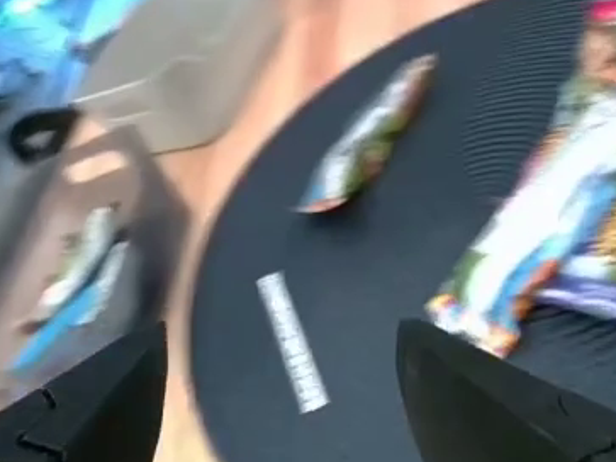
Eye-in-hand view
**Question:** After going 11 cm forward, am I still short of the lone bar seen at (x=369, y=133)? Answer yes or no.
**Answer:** Yes

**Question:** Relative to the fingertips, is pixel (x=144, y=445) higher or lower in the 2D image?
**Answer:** Lower

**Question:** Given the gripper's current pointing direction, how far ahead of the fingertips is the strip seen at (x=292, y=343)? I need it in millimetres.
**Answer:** 173 mm

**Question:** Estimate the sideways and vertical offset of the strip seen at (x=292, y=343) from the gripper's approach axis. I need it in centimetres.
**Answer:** Right 2.1 cm, down 9.6 cm

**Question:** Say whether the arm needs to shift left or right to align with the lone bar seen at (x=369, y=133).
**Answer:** Right

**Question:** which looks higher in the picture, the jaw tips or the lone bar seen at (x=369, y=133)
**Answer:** The lone bar seen at (x=369, y=133)

